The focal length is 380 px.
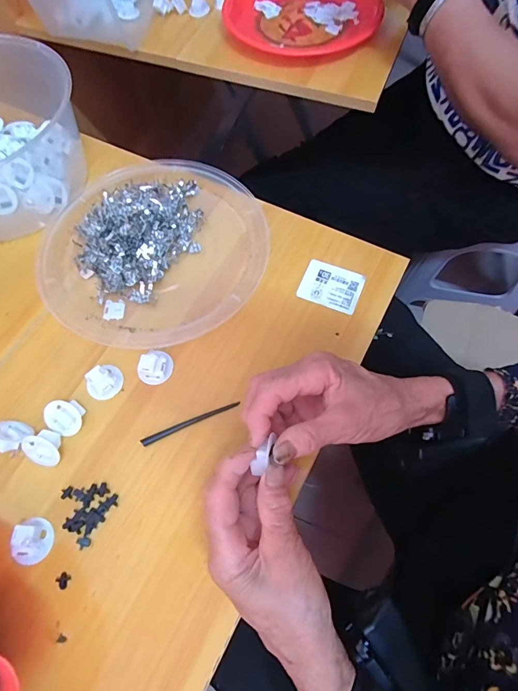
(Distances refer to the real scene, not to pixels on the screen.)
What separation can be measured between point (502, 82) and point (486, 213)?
0.19 meters

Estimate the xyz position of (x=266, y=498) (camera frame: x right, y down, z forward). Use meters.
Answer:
(0.004, 0.098, 0.240)

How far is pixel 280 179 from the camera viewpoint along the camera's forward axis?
69.8 centimetres

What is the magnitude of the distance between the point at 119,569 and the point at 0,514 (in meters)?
0.11

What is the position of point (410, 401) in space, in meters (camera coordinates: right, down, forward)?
(0.108, 0.040, 0.273)

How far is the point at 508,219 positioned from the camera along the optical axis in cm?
56.0

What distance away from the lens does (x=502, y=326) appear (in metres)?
0.60

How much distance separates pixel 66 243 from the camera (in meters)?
0.40

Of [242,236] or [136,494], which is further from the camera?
[242,236]

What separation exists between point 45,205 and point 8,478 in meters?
0.28

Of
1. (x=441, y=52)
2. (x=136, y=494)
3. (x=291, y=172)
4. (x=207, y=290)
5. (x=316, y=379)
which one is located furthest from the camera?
(x=291, y=172)

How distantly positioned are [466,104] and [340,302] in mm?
292

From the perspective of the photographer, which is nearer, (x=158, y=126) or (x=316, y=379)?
(x=316, y=379)

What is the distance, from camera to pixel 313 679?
0.22m

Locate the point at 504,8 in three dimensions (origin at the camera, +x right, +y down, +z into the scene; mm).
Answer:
(275, -379, 440)

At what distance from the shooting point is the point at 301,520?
72.9cm

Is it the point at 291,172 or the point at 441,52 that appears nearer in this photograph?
the point at 441,52

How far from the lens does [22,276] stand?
0.38 m

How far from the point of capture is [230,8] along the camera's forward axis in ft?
1.69

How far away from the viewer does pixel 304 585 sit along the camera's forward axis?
0.727 ft

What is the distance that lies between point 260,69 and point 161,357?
43.3 centimetres

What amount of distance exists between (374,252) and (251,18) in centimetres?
42.6

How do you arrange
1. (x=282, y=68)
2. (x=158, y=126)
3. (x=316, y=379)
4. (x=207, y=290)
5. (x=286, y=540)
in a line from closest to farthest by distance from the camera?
1. (x=286, y=540)
2. (x=316, y=379)
3. (x=207, y=290)
4. (x=282, y=68)
5. (x=158, y=126)
